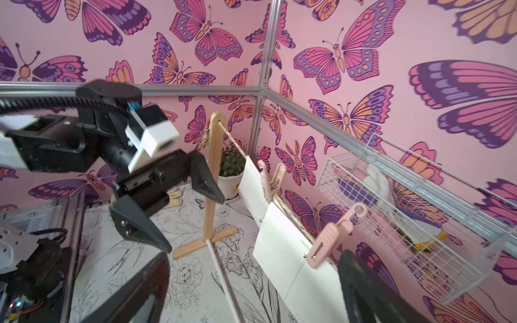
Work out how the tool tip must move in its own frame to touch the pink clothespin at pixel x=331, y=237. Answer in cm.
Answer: 7.2 right; 5.0 down; 6.0 forward
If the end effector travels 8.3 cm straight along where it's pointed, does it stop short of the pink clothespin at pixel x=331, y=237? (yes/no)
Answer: no
